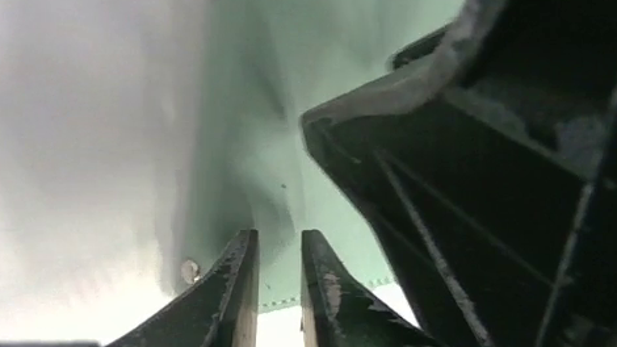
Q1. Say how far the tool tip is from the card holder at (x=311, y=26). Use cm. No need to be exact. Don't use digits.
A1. six centimetres

